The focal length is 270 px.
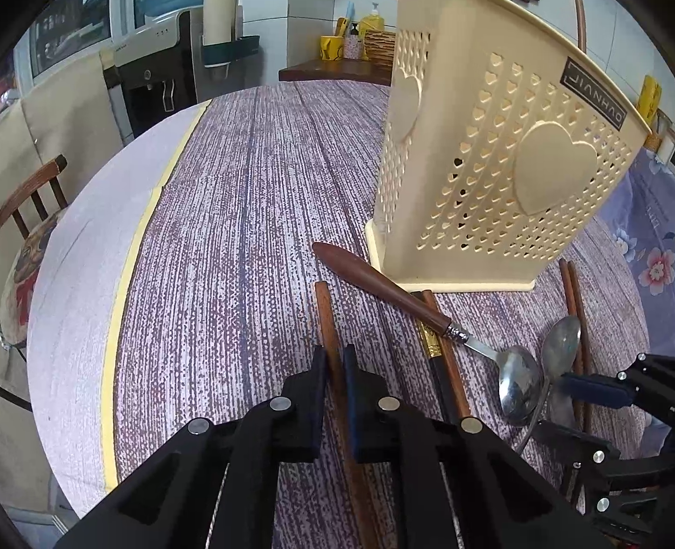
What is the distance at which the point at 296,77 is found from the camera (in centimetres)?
60.4

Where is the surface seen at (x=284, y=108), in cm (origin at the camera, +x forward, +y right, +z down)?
(33.4, -7.7, -24.6)

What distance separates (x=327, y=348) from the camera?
13.0cm

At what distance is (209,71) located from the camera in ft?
1.651

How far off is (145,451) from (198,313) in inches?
3.39

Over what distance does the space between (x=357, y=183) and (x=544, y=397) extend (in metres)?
0.213

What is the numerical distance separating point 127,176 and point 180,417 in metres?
0.278

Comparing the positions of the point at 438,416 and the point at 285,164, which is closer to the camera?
the point at 438,416

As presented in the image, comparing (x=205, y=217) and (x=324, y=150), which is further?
(x=324, y=150)

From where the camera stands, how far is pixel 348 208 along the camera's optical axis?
0.199 meters

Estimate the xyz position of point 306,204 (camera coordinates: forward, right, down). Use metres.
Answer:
(0.198, -0.023, -0.053)

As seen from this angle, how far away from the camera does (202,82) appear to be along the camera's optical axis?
51.5 cm

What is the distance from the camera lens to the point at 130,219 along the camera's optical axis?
18.0cm

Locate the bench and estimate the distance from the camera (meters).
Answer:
(230, 236), 0.173 meters

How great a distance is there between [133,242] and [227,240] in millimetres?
87

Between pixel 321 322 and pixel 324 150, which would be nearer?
pixel 321 322

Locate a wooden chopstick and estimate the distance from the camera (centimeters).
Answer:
(329, 323), 13.8 centimeters

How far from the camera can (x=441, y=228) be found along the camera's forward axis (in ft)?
0.388

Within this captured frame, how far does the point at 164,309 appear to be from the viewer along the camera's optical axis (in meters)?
0.136
